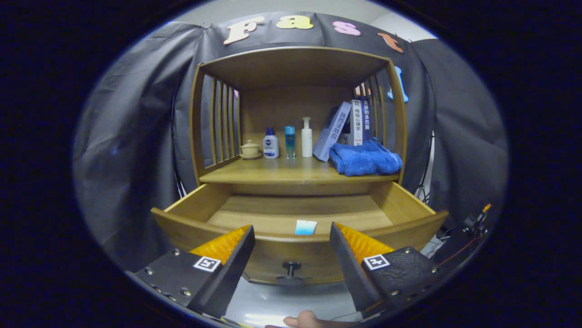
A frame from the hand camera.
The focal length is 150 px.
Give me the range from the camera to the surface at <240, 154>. 64.4 cm
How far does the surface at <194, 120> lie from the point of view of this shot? 30.9 cm
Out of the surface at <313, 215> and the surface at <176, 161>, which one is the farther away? the surface at <176, 161>
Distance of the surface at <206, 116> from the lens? 62.0 cm
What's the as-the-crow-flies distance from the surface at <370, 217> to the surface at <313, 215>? 16.1 cm
